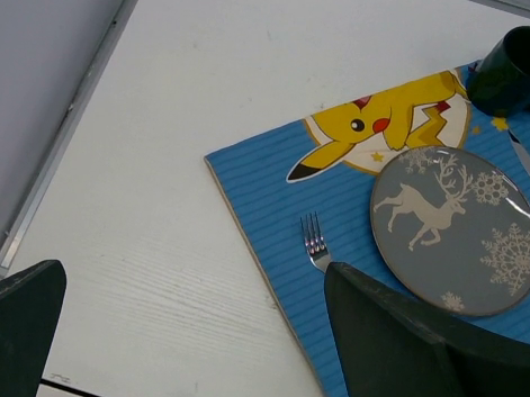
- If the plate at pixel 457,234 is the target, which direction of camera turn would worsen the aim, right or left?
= left
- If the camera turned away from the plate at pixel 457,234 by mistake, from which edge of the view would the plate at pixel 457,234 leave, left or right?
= right
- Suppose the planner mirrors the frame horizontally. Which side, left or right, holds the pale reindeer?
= left
